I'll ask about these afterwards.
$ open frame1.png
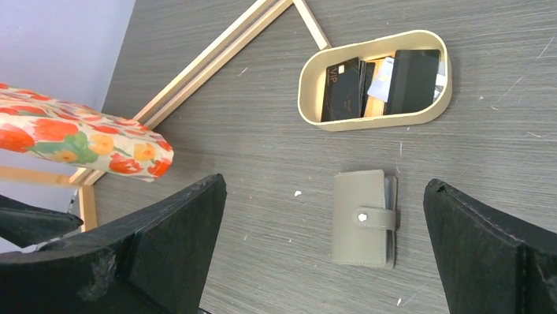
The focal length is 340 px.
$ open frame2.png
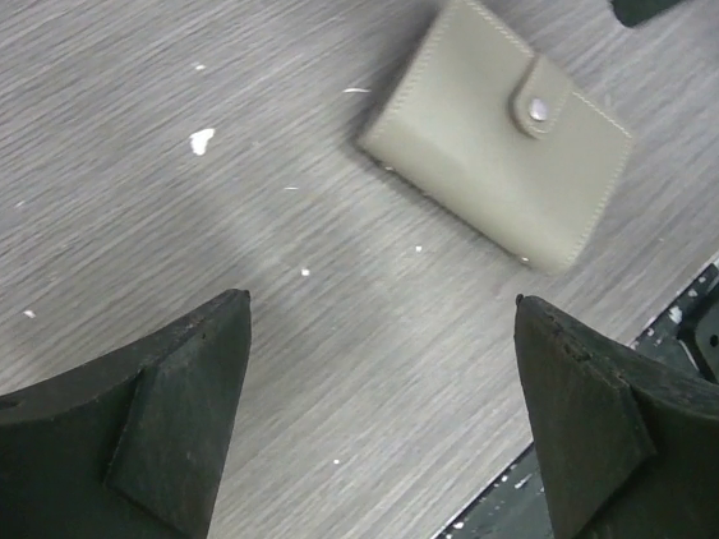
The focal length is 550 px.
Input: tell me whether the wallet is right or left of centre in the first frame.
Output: right
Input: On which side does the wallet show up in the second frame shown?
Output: right
